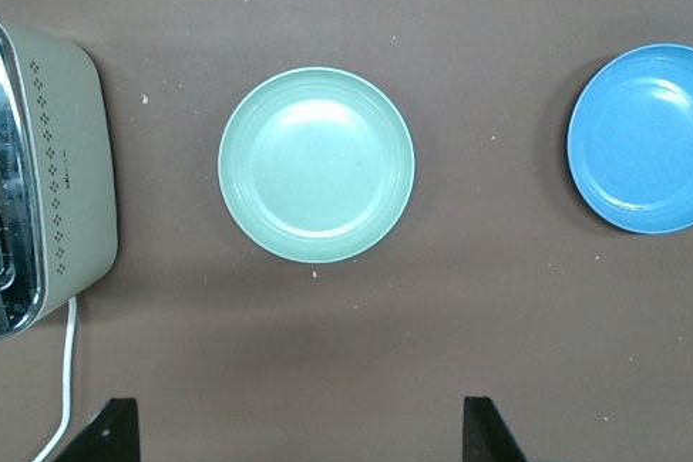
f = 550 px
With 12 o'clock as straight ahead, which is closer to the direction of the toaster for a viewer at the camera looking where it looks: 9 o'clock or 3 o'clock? 9 o'clock
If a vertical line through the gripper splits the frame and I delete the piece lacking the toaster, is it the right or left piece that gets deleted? right
